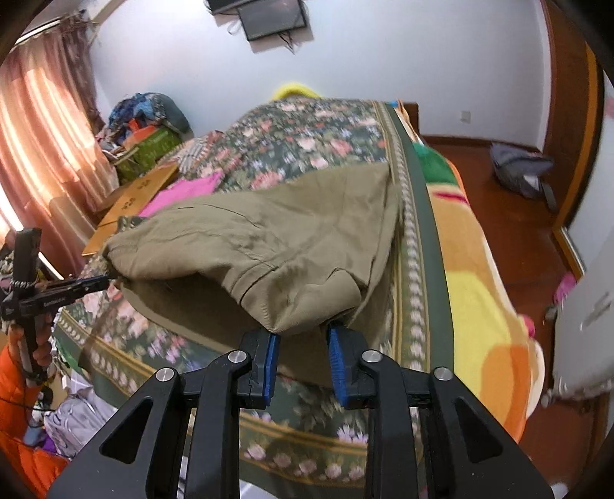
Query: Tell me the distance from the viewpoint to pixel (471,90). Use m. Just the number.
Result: 1.035
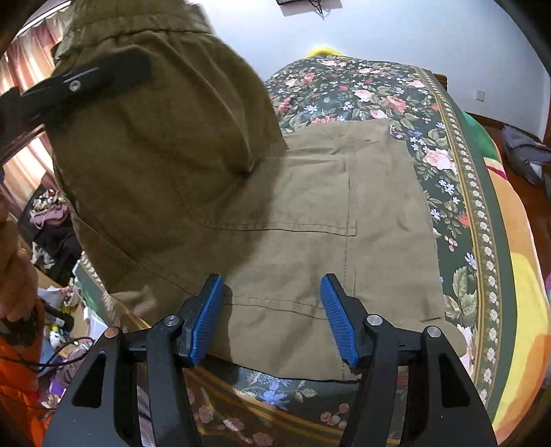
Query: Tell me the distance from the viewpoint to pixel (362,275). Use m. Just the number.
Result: 0.126
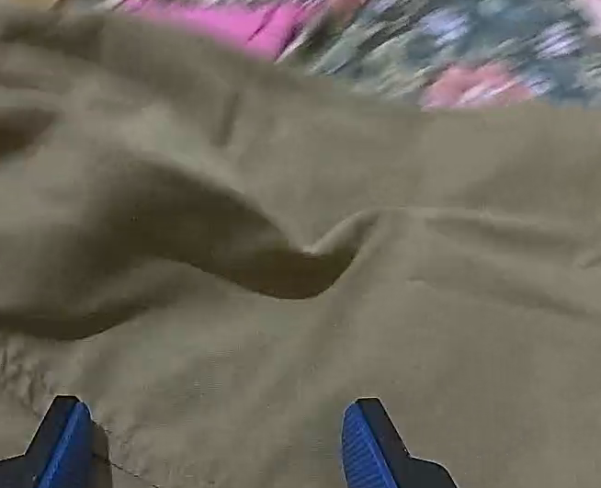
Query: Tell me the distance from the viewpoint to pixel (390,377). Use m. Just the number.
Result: 0.133
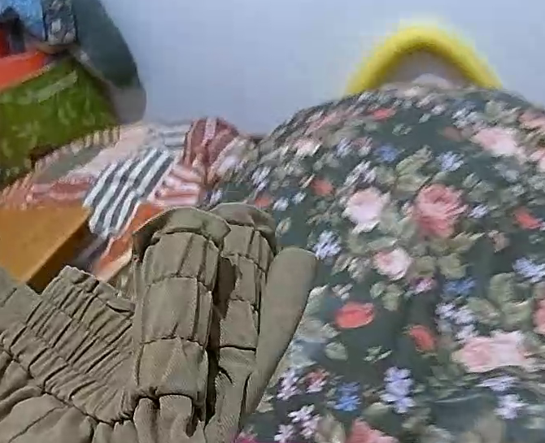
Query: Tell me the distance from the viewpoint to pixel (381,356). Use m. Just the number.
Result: 0.328
